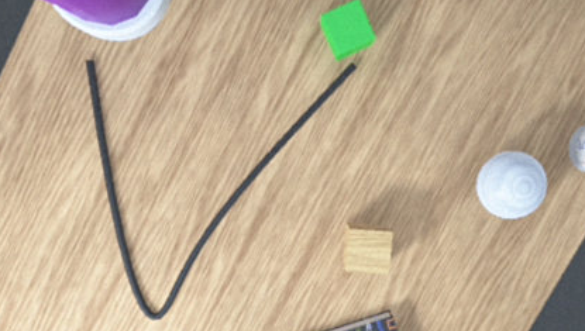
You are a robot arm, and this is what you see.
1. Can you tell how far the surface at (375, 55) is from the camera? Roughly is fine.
About 18 inches
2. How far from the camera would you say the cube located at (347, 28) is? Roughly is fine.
About 16 inches
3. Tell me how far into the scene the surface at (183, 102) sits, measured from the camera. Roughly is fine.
About 18 inches
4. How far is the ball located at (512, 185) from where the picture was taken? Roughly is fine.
About 15 inches
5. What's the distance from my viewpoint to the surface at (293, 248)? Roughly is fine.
About 18 inches
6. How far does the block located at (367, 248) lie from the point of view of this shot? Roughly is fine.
About 16 inches
